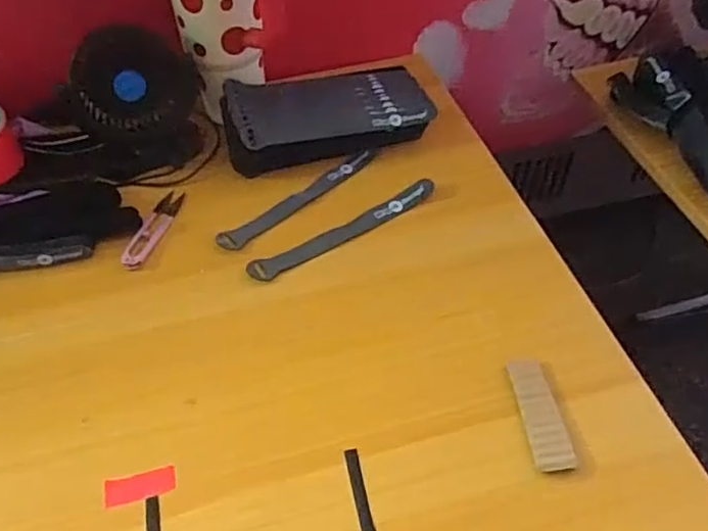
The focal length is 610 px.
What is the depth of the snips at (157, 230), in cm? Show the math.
Edge pixels: (182, 192), (126, 268)
Physical span ≈ 8.9 cm
Span in the image = √((182 - 126)² + (268 - 192)²) = 94 px
Distance from the camera = focal length × physical span / span in the image = 610 × 8.9 / 94 = 57.8 cm
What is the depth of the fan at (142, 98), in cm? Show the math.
Edge pixels: (130, 24), (130, 172)
Physical span ≈ 14.7 cm
Span in the image = 172 - 24 = 148 px
Distance from the camera = focal length × physical span / span in the image = 610 × 14.7 / 148 = 60.6 cm
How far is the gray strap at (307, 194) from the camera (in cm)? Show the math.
Edge pixels: (218, 246), (378, 153)
Physical span ≈ 17.9 cm
Span in the image = √((378 - 218)² + (246 - 153)²) = 185 px
Distance from the camera = focal length × physical span / span in the image = 610 × 17.9 / 185 = 59.0 cm
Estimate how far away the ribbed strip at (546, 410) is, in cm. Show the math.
Edge pixels: (525, 360), (559, 471)
Physical span ≈ 8.4 cm
Span in the image = √((559 - 525)² + (471 - 360)²) = 116 px
Distance from the camera = focal length × physical span / span in the image = 610 × 8.4 / 116 = 44.2 cm
